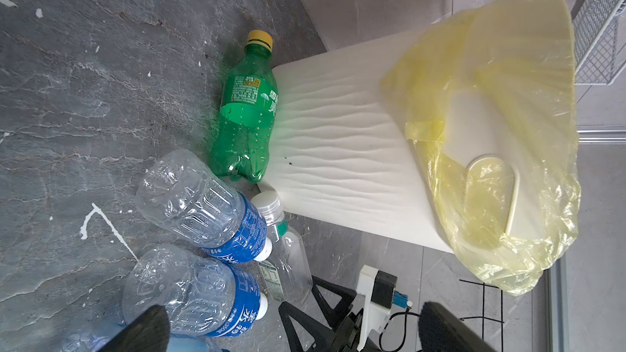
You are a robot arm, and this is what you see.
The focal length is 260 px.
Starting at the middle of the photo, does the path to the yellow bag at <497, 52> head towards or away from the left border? away from
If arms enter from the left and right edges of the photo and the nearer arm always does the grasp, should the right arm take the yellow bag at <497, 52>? yes
